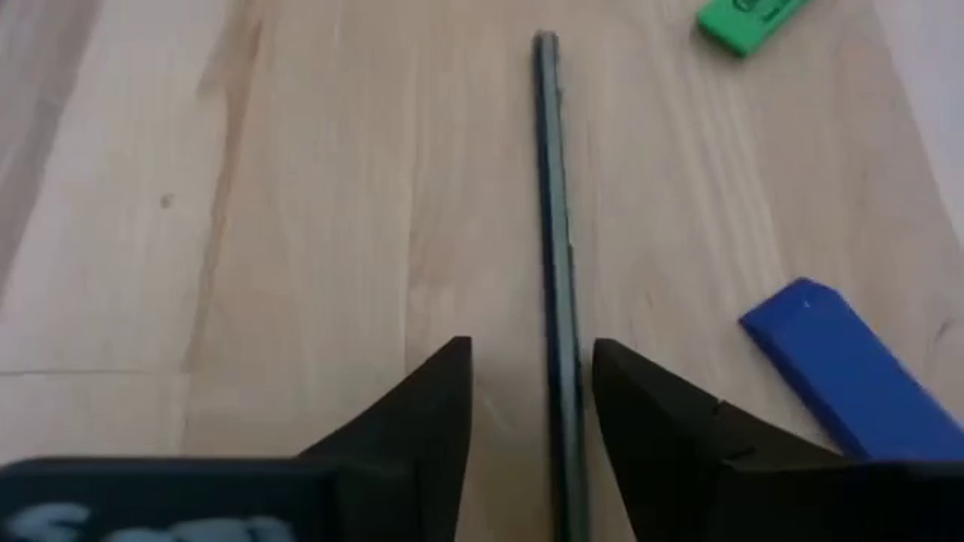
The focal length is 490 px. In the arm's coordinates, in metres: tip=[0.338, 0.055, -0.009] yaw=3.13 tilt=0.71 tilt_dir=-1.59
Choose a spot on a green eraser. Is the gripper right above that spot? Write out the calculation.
Green eraser: at (741, 21)
Spot straight below the gripper: (529, 358)
Error right in the image: about 0.063 m
Error up in the image: about 0.096 m
Image right, in the arm's axes = (cos(yaw), sin(yaw)) = (cos(3.13), sin(3.13)) = (-1.000, 0.012)
Image up, in the arm's axes = (-sin(yaw), cos(yaw)) = (-0.012, -1.000)
Move = error right * image right + error up * image up = 0.063 * (-1.000, 0.012) + 0.096 * (-0.012, -1.000) = (-0.064, -0.095) m
New position = tip + move = (0.338, 0.055) + (-0.064, -0.095) = (0.274, -0.040) m
Distance to move = sqrt((-0.064)^2 + (-0.095)^2) = 0.115 m
Lined up (within 0.02 m)? 0.115 >= 0.02, so no
